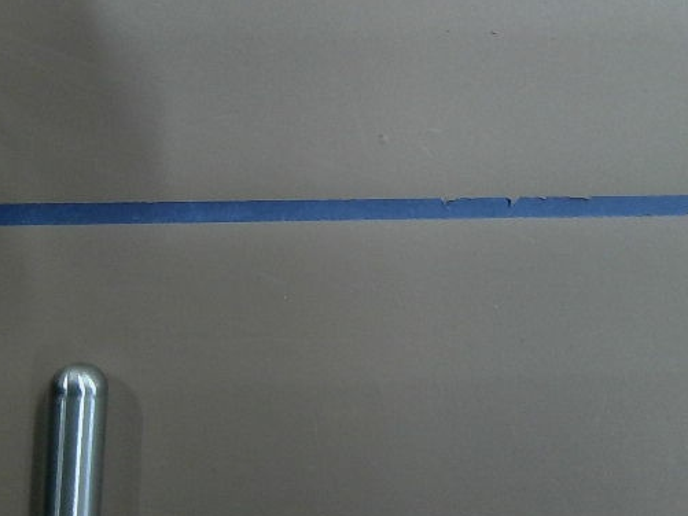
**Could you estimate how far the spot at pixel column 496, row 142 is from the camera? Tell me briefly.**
The spot at pixel column 496, row 142 sits 29.7 centimetres from the camera.

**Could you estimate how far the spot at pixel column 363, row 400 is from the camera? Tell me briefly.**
The spot at pixel column 363, row 400 sits 30.0 centimetres from the camera.

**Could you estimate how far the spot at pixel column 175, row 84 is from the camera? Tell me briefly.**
The spot at pixel column 175, row 84 sits 29.3 centimetres from the camera.

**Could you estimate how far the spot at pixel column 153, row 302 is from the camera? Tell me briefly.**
The spot at pixel column 153, row 302 sits 29.6 centimetres from the camera.

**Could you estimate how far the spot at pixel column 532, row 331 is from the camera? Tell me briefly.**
The spot at pixel column 532, row 331 sits 30.1 centimetres from the camera.

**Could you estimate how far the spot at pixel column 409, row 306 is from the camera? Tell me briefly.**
The spot at pixel column 409, row 306 sits 29.9 centimetres from the camera.

